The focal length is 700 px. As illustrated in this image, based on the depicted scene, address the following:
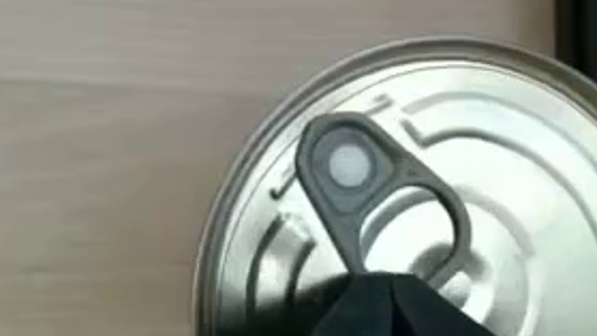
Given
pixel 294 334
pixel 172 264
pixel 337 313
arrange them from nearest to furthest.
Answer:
1. pixel 337 313
2. pixel 294 334
3. pixel 172 264

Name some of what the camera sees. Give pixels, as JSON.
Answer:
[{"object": "gold pull-tab tin", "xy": [542, 240]}]

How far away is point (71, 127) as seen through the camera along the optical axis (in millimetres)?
145

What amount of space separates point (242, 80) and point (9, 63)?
4.8 centimetres

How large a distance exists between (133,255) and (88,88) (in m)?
0.036

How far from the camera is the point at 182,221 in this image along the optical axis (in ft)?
0.481

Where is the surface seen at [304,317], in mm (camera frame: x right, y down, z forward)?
(1, 26, 121)

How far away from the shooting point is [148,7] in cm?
15.0

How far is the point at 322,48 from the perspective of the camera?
0.508 ft

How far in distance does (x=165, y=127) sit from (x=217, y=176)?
15mm

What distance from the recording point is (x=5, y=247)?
0.141m

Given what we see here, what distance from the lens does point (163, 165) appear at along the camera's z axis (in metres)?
0.147

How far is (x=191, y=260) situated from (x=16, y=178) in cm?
3.9

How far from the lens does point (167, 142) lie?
14.8 centimetres

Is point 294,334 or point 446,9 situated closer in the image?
point 294,334

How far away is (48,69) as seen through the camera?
14.6 centimetres

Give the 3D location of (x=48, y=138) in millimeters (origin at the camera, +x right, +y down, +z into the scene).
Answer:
(-51, -6, 145)

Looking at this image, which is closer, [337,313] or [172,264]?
[337,313]
